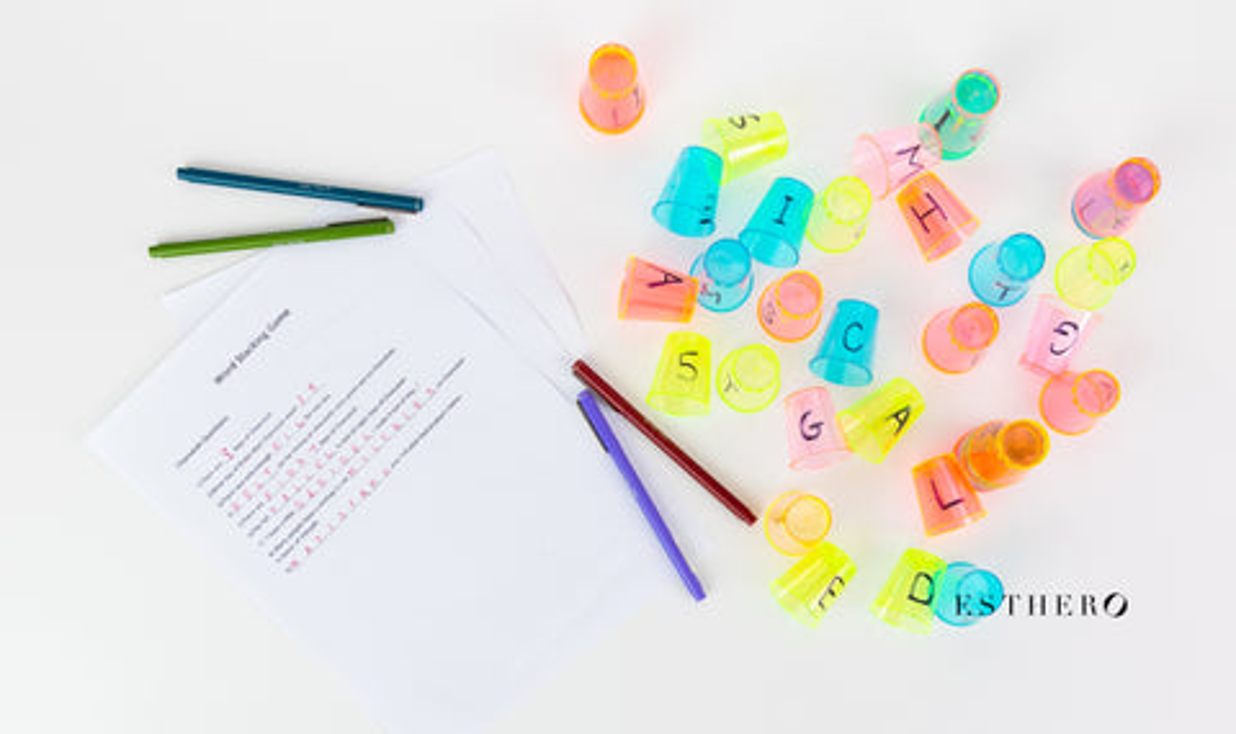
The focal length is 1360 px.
[INFO] the felt tip pen seen at x=302, y=189 distance to camera (centimeters): 70.3
[INFO] depth at the plastic toy cup seen at x=611, y=91 (centimeters): 69.1
[INFO] line length the plastic toy cup seen at x=611, y=91 to the stacking cup seen at x=894, y=155 (centimeters): 15.3
